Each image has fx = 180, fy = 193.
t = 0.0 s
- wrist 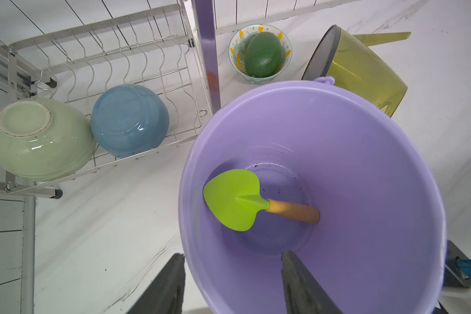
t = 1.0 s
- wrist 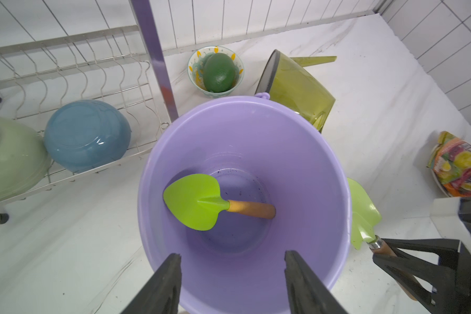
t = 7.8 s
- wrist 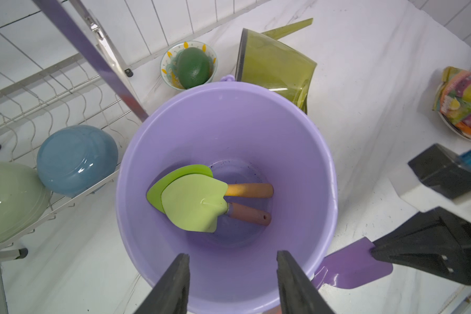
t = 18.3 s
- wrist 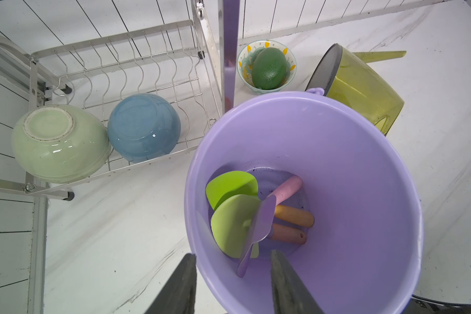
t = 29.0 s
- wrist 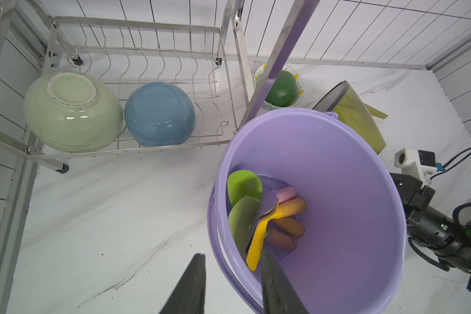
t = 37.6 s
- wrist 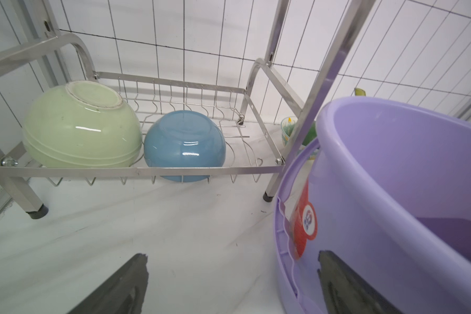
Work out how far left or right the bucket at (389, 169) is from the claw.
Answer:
Right by 0.170 m
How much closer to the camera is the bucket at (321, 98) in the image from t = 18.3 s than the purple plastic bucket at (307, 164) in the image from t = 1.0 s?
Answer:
0.034 m
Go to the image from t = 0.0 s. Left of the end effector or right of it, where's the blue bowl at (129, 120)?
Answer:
Left
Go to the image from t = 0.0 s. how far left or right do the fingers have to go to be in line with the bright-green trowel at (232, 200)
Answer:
Right by 0.006 m
